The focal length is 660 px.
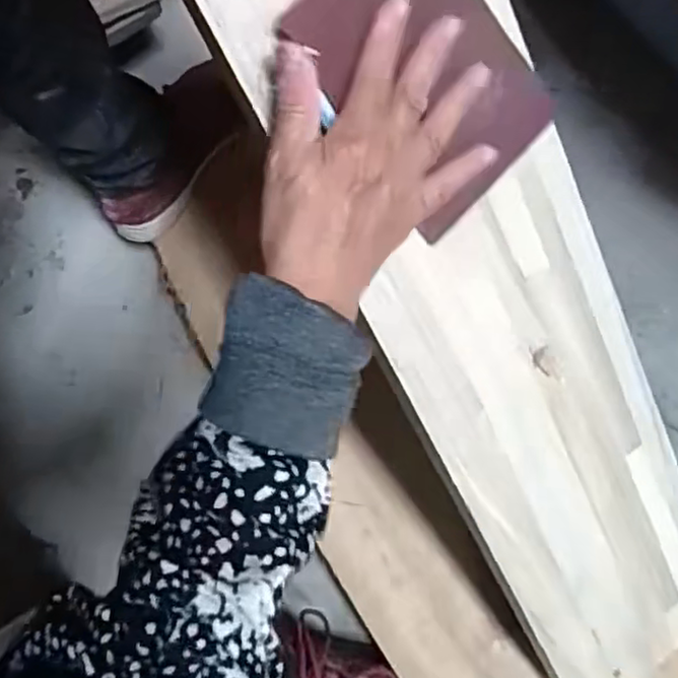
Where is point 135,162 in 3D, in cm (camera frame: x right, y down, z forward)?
(-17.0, -14.8, 52.9)

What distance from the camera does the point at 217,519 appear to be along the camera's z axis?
0.28 m

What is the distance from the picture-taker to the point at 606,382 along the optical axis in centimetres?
44.6

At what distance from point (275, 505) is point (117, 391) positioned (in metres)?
0.43

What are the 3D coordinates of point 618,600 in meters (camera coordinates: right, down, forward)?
(0.203, 0.184, 0.525)

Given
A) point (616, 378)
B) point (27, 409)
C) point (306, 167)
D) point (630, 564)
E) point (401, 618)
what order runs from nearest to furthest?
point (306, 167), point (616, 378), point (630, 564), point (401, 618), point (27, 409)

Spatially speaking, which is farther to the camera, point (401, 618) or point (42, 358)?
point (42, 358)

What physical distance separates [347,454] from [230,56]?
39.7 centimetres

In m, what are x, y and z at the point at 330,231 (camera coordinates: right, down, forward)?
(-0.004, -0.049, 0.289)

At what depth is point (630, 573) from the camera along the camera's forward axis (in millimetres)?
517

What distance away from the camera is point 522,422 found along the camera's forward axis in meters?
0.43

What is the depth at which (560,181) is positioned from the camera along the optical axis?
366mm

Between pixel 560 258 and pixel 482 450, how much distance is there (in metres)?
0.13

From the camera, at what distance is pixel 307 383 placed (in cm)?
28.3

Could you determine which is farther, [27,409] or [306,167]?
[27,409]

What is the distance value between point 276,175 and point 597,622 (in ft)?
1.39

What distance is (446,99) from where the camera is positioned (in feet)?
1.03

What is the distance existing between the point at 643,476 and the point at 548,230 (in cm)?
20.9

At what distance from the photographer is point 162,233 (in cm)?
65.0

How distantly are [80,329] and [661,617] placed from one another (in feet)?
1.87

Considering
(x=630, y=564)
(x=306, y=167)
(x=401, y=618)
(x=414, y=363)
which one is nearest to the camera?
(x=306, y=167)

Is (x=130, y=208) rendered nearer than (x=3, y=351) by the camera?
Yes

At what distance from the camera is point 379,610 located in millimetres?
601
